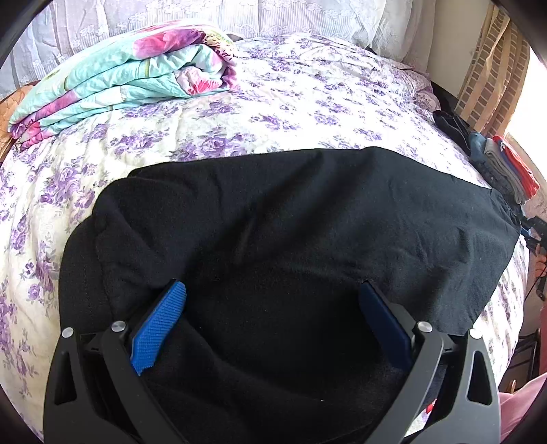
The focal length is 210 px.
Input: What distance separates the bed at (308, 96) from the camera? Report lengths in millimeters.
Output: Approx. 327 millimeters
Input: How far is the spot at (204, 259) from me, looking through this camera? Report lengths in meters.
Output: Approx. 0.110 meters
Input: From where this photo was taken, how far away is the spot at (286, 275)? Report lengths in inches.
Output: Approx. 4.2 inches
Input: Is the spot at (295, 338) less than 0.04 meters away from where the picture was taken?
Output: Nope
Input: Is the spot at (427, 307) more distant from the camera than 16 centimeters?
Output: Nope
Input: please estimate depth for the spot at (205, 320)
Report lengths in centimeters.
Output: Approx. 9.4 centimeters
